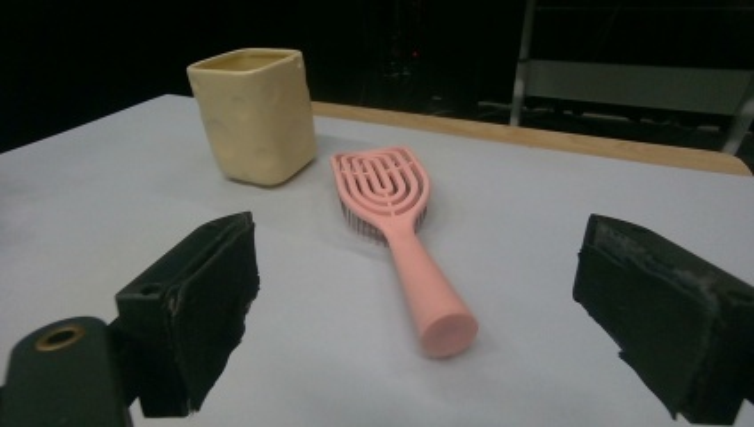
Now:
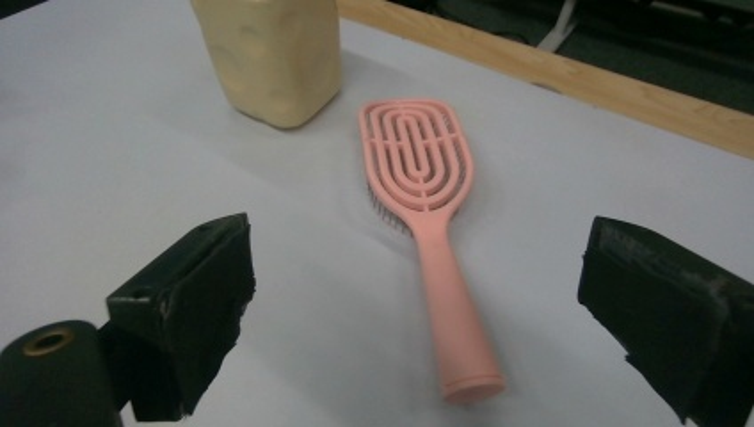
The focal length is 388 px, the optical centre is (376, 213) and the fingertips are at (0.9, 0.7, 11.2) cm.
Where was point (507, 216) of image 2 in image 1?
[468, 222]
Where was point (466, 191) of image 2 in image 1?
[426, 197]
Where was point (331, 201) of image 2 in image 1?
[312, 230]
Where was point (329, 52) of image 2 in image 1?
[304, 121]
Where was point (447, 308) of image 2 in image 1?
[418, 275]
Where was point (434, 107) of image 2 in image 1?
[394, 150]
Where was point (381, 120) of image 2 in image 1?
[350, 161]
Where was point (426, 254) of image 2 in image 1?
[396, 245]
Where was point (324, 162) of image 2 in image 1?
[304, 205]
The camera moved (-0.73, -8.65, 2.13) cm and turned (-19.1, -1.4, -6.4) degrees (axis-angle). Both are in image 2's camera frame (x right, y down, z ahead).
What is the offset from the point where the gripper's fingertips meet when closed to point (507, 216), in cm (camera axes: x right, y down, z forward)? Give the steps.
In image 1: (468, 222)
Lens distortion: small
With the camera's turn undone = (468, 222) rotated by (19.1, 1.4, 6.4) degrees = (488, 100)
Disparity in y = 100 - 216 = -116 px
Pixels from centre = 100 - 213 = -113 px
Depth = (focal length * move down - pixels from centre * move ahead) / disparity = (388 * (-8.65) - (-113) * 2.13) / (-116) = (-3356.2 - (-240.69)) / (-116) = -3115.51 / (-116) = 26.9 cm
Right of the camera = (x - centre x) * depth / focal length = (507 - 376) * 26.9 / 388 = 9.1 cm
Down from the camera = (y - centre y) * depth / focal length = (216 - 213) * 26.9 / 388 = 0.2 cm
Offset = (right, down, depth) - fingertips = (9.1, 0.2, 26.9) - (0.9, 0.7, 11.2) = (8.2, -0.5, 15.7) cm
Between the fingers? no
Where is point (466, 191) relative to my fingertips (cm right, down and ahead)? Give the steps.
In image 1: (426, 197)
Lens distortion: small
With the camera's turn undone = (426, 197) rotated by (19.1, 1.4, 6.4) degrees = (449, 67)
Disparity in y = 67 - 191 = -124 px
Pixels from centre = 67 - 213 = -146 px
Depth = (focal length * move down - pixels from centre * move ahead) / disparity = (388 * (-8.65) - (-146) * 2.13) / (-124) = (-3356.2 - (-310.98)) / (-124) = -3045.22 / (-124) = 24.6 cm
Right of the camera = (x - centre x) * depth / focal length = (466 - 376) * 24.6 / 388 = 5.7 cm
Down from the camera = (y - centre y) * depth / focal length = (191 - 213) * 24.6 / 388 = -1.4 cm
Offset = (right, down, depth) - fingertips = (5.7, -1.4, 24.6) - (0.9, 0.7, 11.2) = (4.8, -2.1, 13.4) cm
Between the fingers? no
